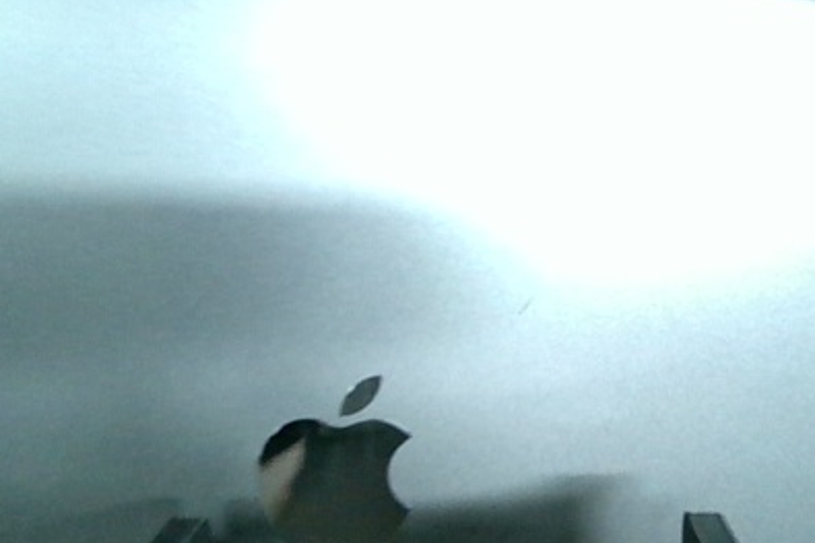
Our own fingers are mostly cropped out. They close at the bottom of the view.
Q: From the wrist camera's point of view, how high or low is the silver-grey laptop at pixel (190, 170) relative to the gripper's aim in millimetres? Answer in a sentence.
A: Nudge it 74 mm up.
Q: From the wrist camera's point of view, how high or low is the apple logo at pixel (322, 477) relative to the gripper's aim in millimetres? Answer in a sentence.
A: Nudge it 10 mm up.
Q: What's the depth to the silver-grey laptop at pixel (190, 170) in millimetres? Answer in a sentence.
A: I'd say 157 mm.
Q: Need depth of the apple logo at pixel (322, 477) from the camera. (in millimetres) Tell me briefly.
A: Close to 166 mm.
